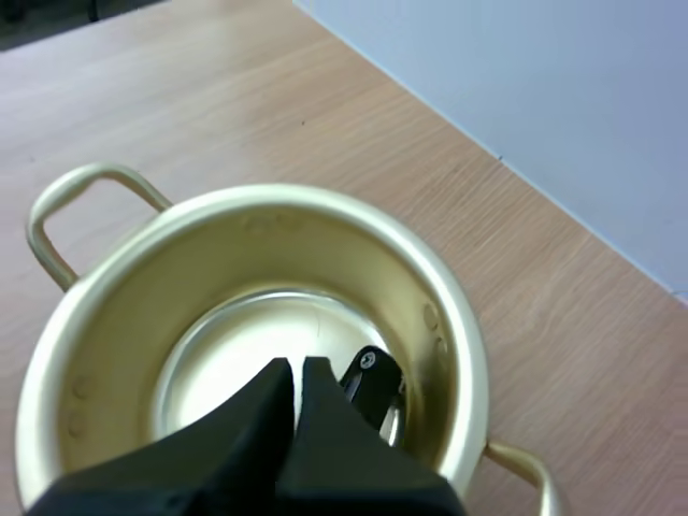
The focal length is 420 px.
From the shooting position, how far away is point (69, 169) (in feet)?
0.953

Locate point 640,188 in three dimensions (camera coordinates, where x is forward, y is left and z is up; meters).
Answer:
(0.231, -0.164, 0.041)

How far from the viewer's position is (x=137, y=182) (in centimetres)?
17.8

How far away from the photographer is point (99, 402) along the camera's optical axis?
0.540 ft

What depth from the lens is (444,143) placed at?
312 mm

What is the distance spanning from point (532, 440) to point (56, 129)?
0.378 meters

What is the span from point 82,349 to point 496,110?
0.900ft

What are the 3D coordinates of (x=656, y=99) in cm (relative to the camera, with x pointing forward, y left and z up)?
(20.1, -15.1, 8.0)

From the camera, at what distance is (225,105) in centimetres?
32.8

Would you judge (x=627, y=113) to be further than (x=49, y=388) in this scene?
Yes

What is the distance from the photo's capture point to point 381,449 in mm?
66

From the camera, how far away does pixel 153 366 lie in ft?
0.638

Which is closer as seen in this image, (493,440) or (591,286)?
(493,440)

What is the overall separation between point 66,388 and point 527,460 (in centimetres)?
20.2

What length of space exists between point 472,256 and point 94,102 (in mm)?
312

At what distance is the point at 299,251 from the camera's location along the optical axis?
0.201 meters

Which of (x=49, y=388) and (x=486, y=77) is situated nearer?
(x=49, y=388)
